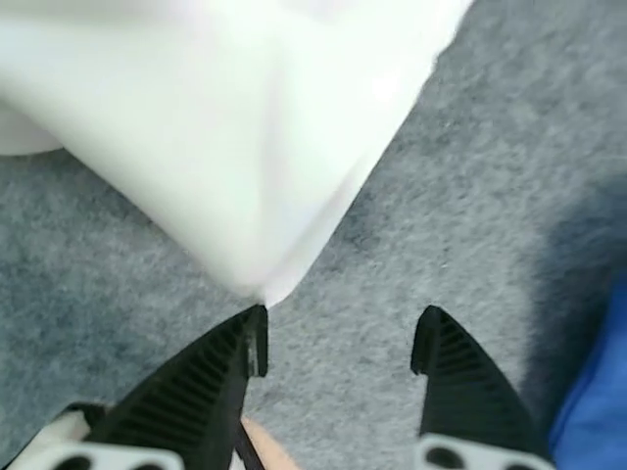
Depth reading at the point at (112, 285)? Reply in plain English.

Roughly 150 millimetres from the viewpoint.

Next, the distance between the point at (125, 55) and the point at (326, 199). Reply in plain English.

Roughly 71 millimetres.

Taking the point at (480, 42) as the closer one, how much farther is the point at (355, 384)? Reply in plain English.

Something like 44 millimetres.

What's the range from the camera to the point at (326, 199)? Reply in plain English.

I'd estimate 142 millimetres.

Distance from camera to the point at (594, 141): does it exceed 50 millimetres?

Yep.

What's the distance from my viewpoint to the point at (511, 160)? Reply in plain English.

Roughly 137 millimetres from the viewpoint.

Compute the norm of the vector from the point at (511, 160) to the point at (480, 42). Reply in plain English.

Looks like 36 millimetres.

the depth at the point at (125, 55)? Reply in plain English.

It's roughly 124 millimetres from the lens.

